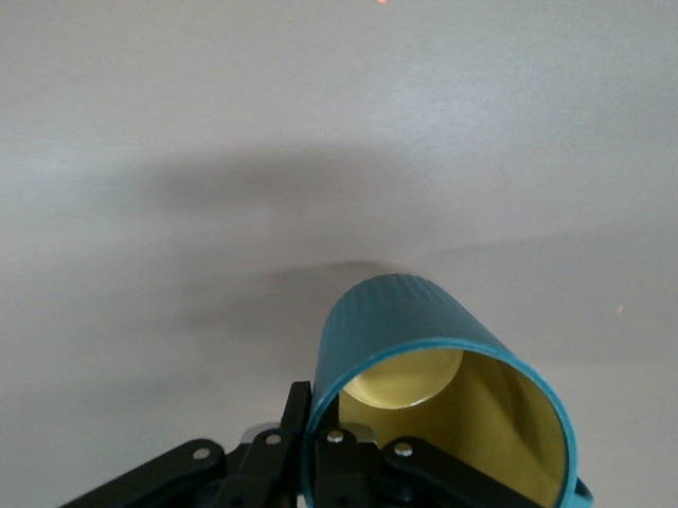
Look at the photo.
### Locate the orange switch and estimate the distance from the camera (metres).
Orange switch not found.

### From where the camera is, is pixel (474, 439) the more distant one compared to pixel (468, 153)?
No.

